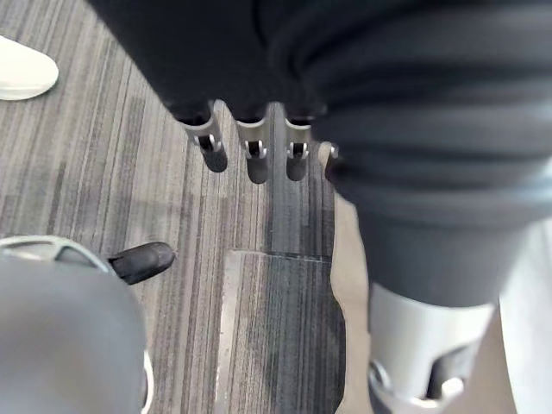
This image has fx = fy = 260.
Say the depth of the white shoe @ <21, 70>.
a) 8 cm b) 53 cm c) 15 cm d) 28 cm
b) 53 cm
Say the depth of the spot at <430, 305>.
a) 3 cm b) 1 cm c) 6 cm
c) 6 cm
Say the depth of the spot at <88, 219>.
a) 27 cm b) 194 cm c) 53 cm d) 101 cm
c) 53 cm
